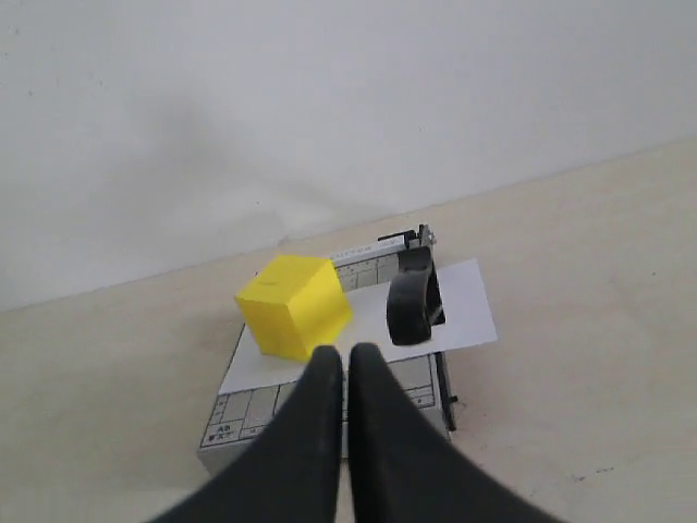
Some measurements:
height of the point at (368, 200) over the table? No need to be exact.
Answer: 1 in.
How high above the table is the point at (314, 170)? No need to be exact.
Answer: 3 in.
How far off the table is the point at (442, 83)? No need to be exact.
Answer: 6 in.
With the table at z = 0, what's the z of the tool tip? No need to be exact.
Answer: 9 in.
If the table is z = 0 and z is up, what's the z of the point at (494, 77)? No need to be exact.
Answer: 5 in.
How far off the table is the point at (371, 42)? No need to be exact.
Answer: 8 in.
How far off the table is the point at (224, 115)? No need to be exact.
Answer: 7 in.
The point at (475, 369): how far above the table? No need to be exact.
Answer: 0 in.
